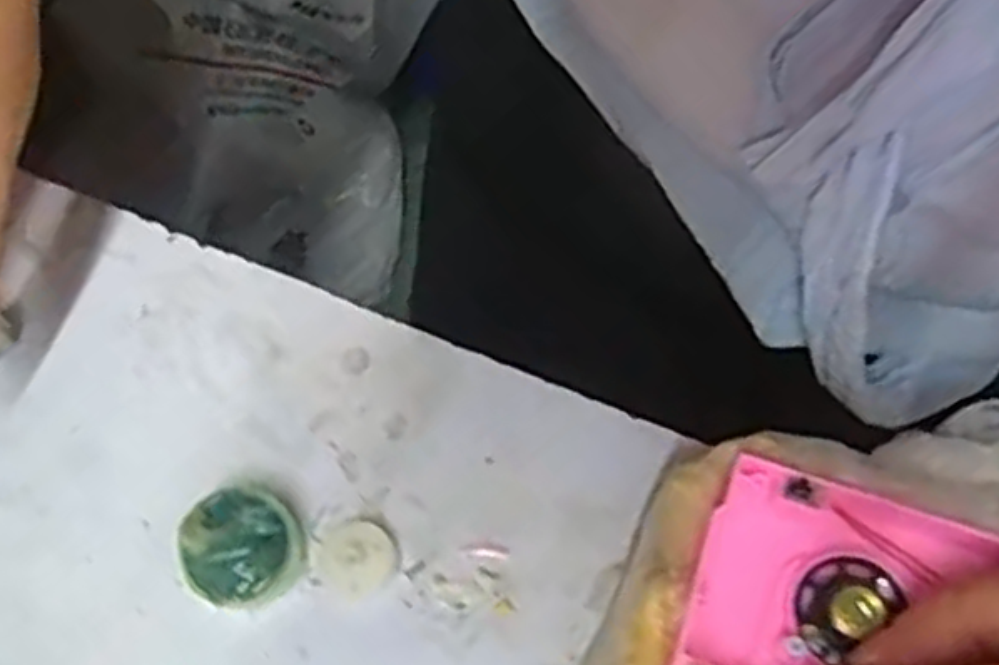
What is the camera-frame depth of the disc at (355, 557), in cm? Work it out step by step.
Edge pixels: (310, 557), (400, 557)
Actual size across the line of sight ≈ 2.6 cm
Size in the image = 400 − 310 = 90 px
Focal length ≈ 1050 px
Distance = focal length × actual size / size in the image = 1050 × 2.6 / 90 = 30.3 cm
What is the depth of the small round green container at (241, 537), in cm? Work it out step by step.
Edge pixels: (176, 545), (306, 545)
Actual size across the line of sight ≈ 3.8 cm
Size in the image = 306 − 176 = 130 px
Distance = focal length × actual size / size in the image = 1050 × 3.8 / 130 = 30.7 cm
